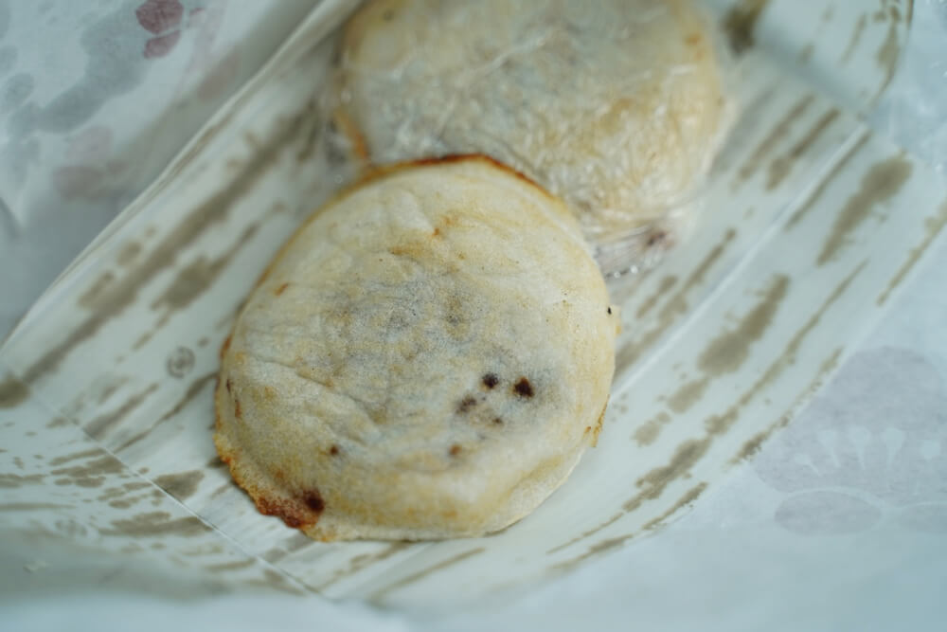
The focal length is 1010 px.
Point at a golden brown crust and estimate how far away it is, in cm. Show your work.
Location: (414, 385)
Edge pixels: (252, 496), (576, 225)
Apparent size = sqrt((576 - 252)^2 + (496 - 225)^2) = 422 px
True size: about 7.2 cm
Depth = focal length * true size / apparent size = 1010 * 7.2 / 422 = 17.2 cm
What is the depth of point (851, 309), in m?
0.206
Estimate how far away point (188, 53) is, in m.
0.209
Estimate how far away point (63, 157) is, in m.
0.209
